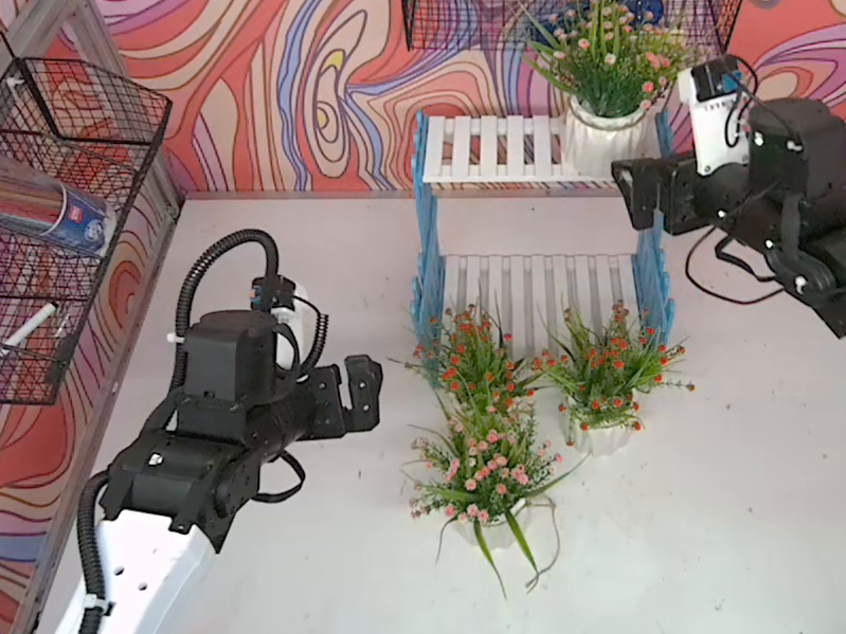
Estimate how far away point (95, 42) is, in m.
1.019
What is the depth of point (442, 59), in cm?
108.4
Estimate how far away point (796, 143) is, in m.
0.543
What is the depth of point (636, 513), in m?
0.901
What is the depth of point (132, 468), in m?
0.508
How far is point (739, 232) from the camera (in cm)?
62.7
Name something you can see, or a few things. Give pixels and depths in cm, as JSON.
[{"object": "blue stapler in basket", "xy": [642, 6], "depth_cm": 87.2}, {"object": "white pen in basket", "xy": [48, 311], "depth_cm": 76.3}]
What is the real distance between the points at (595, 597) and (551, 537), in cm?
7.8
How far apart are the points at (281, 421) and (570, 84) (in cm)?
43.4
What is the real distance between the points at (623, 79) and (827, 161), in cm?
26.3
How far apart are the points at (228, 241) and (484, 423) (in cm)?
36.2
